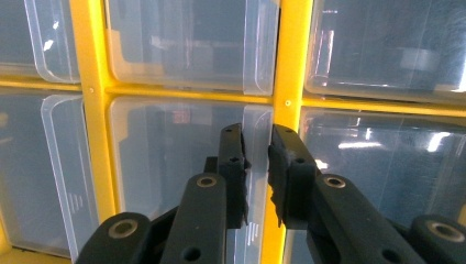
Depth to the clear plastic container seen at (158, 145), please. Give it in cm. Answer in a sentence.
The estimated depth of the clear plastic container seen at (158, 145) from the camera is 12.5 cm.
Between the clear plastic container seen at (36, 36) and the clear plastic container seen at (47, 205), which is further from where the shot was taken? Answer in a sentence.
Seen from the camera, of the clear plastic container seen at (47, 205) and the clear plastic container seen at (36, 36) the further one is the clear plastic container seen at (47, 205).
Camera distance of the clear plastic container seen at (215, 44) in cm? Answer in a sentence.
In this image, the depth of the clear plastic container seen at (215, 44) is roughly 10.5 cm.
